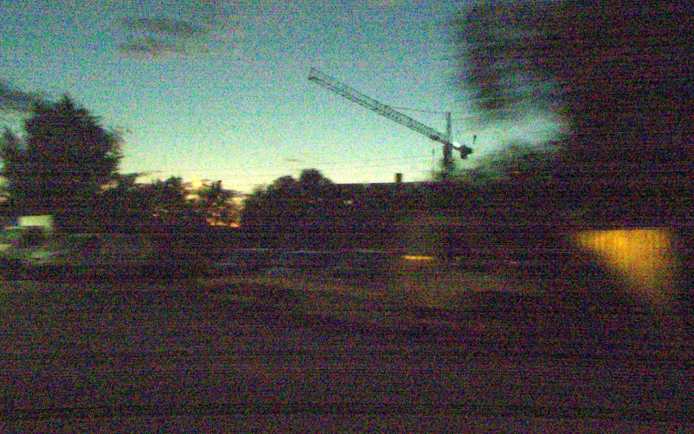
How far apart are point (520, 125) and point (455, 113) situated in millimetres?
1272

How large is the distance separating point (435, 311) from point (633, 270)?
5150 millimetres

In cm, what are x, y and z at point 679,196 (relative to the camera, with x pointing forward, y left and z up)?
(992, -595, 35)

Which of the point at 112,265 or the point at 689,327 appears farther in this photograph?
the point at 112,265

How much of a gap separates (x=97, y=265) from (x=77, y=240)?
2113 millimetres

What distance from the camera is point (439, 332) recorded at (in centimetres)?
1088

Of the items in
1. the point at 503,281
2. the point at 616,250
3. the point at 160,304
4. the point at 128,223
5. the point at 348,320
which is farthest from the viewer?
the point at 128,223

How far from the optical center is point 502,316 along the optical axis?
334 inches

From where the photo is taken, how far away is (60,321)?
10.4 meters

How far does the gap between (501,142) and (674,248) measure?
458 centimetres

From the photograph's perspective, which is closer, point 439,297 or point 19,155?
point 439,297

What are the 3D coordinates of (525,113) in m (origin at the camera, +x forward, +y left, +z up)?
(9.96, -3.22, 1.80)

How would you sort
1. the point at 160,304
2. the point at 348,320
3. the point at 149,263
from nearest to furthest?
the point at 348,320
the point at 160,304
the point at 149,263

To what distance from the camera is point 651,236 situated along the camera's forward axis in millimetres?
11247

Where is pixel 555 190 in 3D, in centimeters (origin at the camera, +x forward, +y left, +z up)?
(1117, -423, 52)

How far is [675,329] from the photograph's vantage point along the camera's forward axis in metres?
10.7

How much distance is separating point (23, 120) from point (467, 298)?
89.3 ft

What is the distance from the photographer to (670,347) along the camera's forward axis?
10.3m

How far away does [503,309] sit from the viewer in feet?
28.9

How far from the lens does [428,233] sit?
30.3 feet

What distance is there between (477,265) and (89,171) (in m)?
24.9

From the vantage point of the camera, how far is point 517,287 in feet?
28.0
